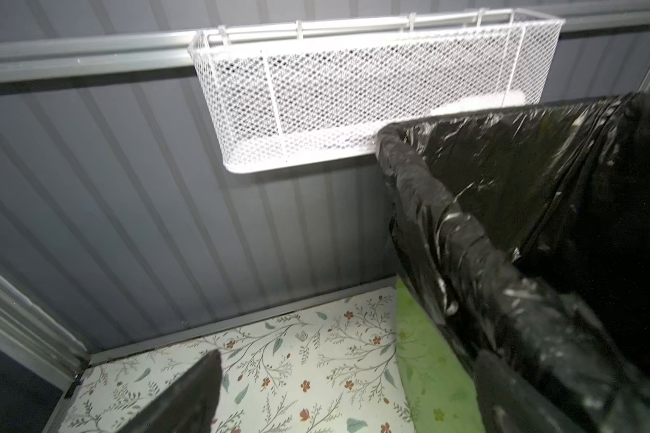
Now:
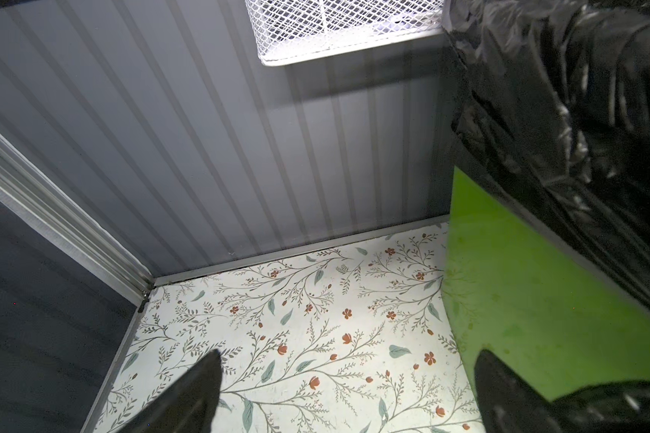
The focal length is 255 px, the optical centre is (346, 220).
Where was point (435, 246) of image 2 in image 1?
[390, 309]
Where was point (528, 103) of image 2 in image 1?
[422, 262]
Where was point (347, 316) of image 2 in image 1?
[305, 388]
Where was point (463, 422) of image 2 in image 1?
out of view
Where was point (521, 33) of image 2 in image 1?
[415, 210]
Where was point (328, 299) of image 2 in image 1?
[286, 371]
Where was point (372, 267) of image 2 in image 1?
[331, 333]
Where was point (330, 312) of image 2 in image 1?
[288, 386]
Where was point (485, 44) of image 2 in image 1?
[398, 200]
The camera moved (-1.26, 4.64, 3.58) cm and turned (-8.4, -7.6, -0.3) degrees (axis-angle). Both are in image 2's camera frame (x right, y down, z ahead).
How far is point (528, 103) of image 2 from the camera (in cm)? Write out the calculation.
In image 1: (422, 262)
Lens distortion: small, but non-square pixels can throw off triangulation
Estimated depth: about 10.4 cm
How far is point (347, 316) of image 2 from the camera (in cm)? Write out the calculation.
In image 1: (305, 388)
Lens distortion: small, but non-square pixels can throw off triangulation
Estimated depth: about 43.3 cm
